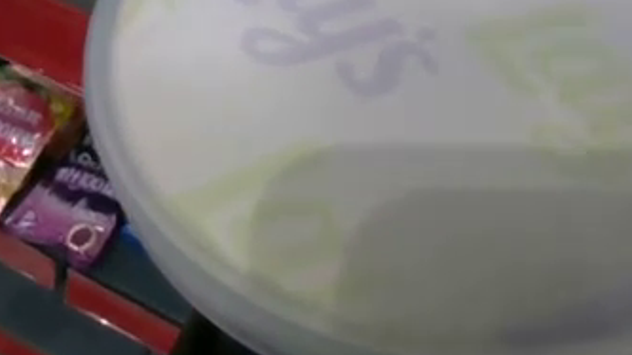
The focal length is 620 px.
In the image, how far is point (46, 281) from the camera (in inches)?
27.50

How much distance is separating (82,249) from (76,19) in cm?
43.1

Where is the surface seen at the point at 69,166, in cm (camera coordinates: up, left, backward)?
(1.2, 28.1, -72.9)

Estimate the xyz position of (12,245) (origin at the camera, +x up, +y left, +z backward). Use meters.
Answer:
(-0.076, 0.331, -0.696)

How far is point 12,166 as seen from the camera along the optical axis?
28.23 inches

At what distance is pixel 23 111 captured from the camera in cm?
73.7

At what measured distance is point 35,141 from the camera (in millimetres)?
724

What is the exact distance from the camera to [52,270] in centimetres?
68.5

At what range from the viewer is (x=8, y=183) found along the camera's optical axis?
0.712 meters

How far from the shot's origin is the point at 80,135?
0.759 meters

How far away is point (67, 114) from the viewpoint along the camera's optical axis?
73.8cm

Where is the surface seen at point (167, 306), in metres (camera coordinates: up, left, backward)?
(-0.137, 0.155, -0.661)

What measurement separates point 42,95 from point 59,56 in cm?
48.4

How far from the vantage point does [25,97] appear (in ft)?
2.442
